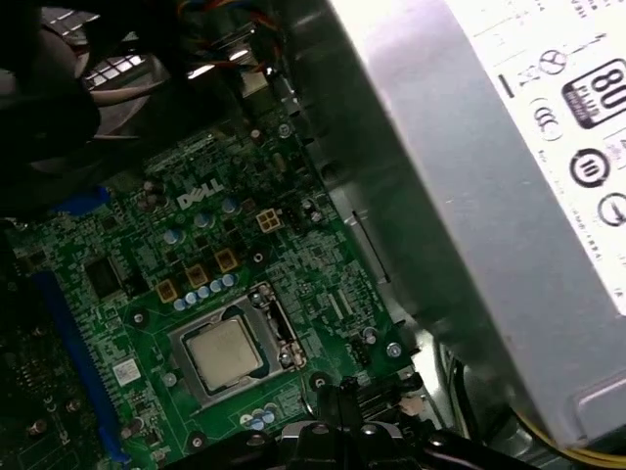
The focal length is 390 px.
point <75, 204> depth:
0.208 m
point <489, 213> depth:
0.067 m
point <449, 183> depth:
0.067 m
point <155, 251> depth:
0.215 m
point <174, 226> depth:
0.215 m
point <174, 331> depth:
0.210 m
